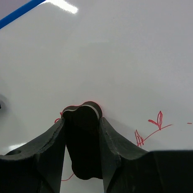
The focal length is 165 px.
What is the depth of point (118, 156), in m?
0.07
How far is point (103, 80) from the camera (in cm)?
15.4
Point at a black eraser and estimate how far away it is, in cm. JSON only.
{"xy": [81, 145], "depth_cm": 14.8}
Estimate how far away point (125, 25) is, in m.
0.15
